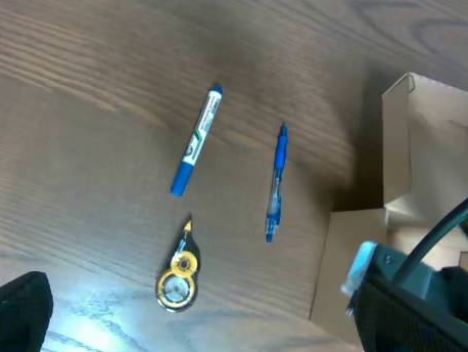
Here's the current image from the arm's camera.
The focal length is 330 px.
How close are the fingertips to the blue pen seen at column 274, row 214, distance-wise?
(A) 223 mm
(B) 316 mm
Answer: B
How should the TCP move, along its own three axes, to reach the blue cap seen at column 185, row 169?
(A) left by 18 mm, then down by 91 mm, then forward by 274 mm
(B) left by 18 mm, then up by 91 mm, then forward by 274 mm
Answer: A
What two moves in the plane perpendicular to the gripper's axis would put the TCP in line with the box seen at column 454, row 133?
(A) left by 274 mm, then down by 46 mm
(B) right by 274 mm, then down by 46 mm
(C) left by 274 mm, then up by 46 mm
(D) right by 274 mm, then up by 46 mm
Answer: B
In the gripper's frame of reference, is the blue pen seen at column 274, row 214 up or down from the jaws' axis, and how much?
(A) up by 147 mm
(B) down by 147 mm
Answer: B
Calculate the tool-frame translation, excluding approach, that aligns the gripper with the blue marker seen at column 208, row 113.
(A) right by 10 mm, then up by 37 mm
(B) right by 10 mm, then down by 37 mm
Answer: B
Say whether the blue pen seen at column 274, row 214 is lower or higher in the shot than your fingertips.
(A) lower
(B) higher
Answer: B
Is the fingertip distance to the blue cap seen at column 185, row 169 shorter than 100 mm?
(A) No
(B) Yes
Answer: A
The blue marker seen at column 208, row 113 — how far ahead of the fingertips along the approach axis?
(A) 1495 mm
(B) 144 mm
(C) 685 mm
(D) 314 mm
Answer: D
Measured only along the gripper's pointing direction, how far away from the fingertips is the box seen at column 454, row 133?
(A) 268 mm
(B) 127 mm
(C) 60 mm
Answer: A
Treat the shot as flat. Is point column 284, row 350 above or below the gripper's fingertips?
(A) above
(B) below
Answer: B
